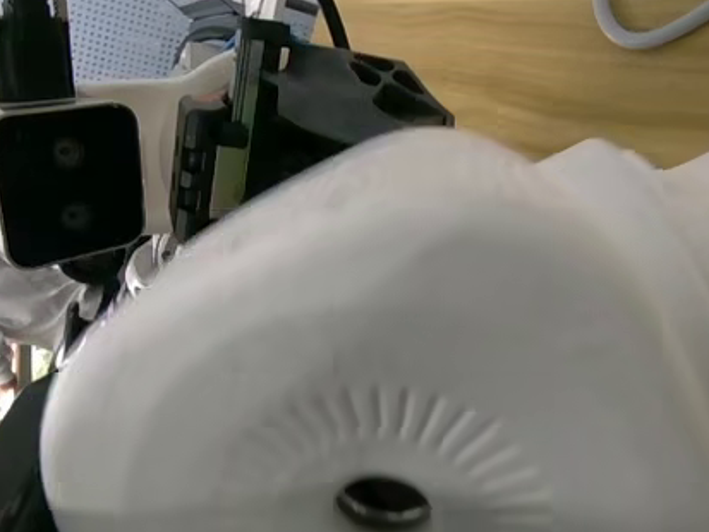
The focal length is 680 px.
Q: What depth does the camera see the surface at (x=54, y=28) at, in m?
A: 0.174
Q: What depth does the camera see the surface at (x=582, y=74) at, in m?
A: 0.336
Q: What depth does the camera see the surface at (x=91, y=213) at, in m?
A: 0.179
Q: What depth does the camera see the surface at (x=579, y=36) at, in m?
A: 0.342
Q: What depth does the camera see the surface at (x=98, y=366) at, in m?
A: 0.058
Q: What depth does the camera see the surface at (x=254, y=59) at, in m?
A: 0.159
